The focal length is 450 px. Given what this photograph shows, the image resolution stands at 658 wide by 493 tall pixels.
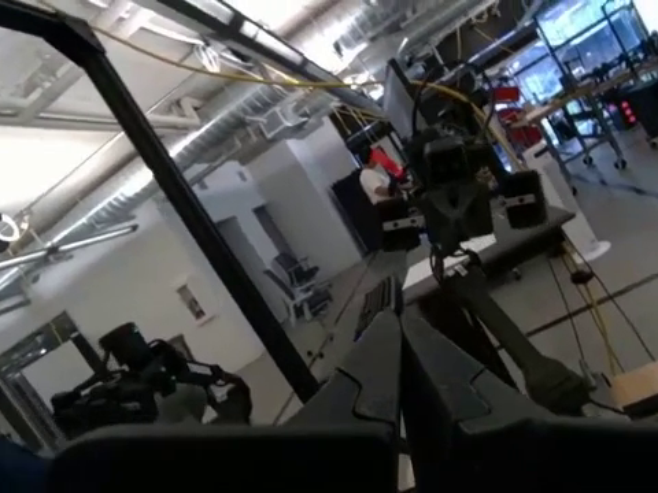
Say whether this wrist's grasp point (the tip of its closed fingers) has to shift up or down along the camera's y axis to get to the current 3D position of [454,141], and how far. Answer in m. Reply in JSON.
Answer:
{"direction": "up", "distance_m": 0.141}

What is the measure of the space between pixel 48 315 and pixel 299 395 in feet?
17.47

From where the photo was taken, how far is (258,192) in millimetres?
5499

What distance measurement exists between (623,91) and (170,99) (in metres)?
4.50

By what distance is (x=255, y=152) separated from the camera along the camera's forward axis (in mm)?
5485

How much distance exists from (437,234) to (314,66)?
348.9 cm

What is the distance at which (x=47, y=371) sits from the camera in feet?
16.63

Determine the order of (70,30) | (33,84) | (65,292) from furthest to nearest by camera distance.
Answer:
1. (65,292)
2. (33,84)
3. (70,30)

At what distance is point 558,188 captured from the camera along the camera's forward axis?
10.334 feet

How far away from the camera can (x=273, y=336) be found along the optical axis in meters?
0.77

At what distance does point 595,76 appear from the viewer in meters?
4.41

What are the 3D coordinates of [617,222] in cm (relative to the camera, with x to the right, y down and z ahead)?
(228.0, -18.9, 335.5)

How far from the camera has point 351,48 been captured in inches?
189.84

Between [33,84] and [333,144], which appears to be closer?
[33,84]

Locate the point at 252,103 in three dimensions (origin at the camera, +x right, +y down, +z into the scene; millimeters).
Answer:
(-819, -1557, 4884)

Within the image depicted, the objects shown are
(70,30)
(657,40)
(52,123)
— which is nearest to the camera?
(70,30)

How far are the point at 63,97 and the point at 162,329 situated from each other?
2.96m

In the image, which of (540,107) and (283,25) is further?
(540,107)

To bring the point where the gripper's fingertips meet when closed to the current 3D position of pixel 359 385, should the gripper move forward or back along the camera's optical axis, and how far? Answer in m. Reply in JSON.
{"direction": "back", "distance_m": 0.043}

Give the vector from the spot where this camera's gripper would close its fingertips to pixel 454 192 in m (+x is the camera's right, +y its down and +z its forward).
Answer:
(0.127, -0.081, 0.392)

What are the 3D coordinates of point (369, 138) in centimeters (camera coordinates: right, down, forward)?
(49.4, -129.0, 532.1)

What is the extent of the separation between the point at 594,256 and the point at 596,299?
628 mm

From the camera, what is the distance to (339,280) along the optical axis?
5.34m

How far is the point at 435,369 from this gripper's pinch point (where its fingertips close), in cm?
3.7

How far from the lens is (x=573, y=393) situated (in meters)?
0.68

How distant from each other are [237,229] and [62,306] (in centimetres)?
218.1

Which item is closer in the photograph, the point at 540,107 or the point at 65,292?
the point at 540,107
